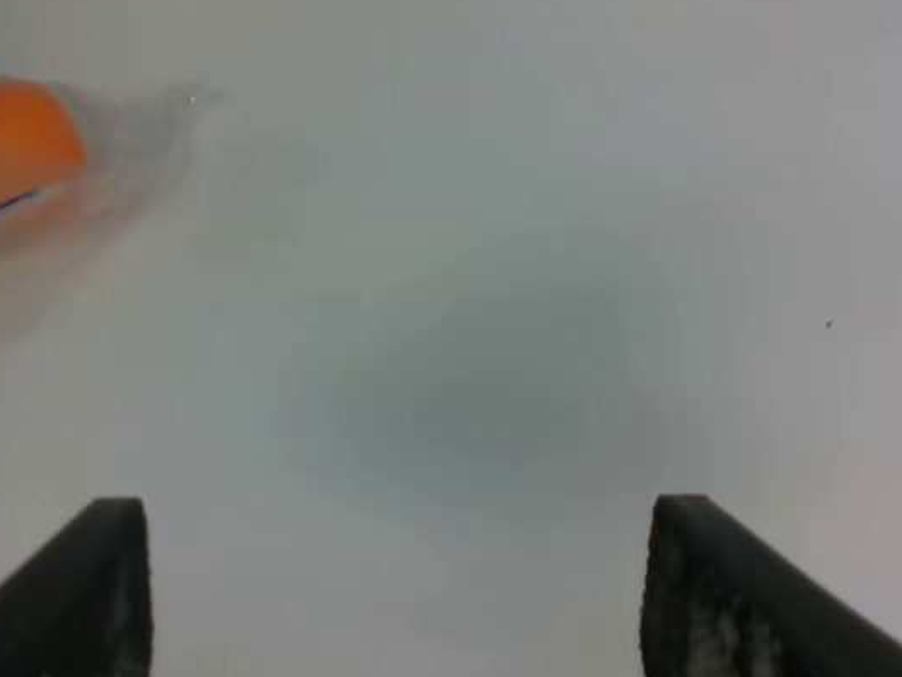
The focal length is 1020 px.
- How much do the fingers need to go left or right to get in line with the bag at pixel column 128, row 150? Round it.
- 12 centimeters left.
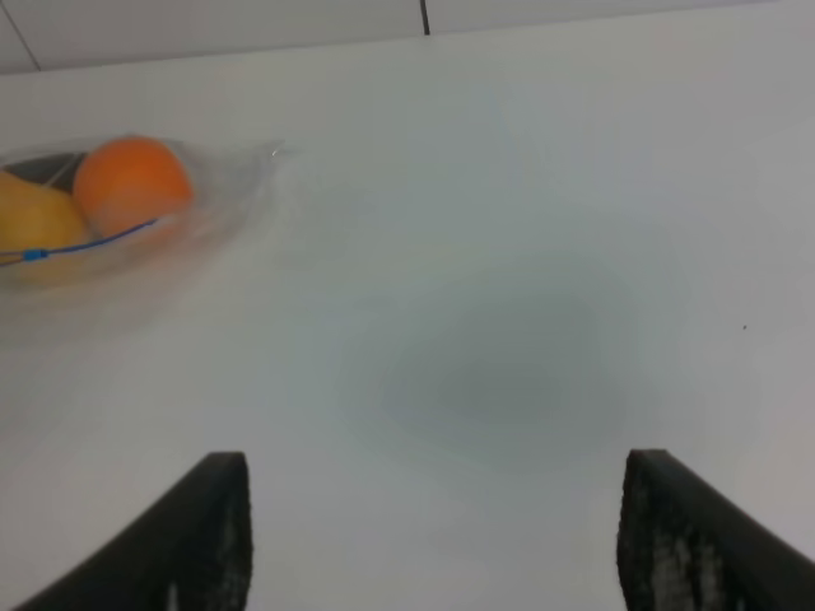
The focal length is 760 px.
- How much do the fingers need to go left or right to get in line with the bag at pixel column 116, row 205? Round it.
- 19 centimeters left.
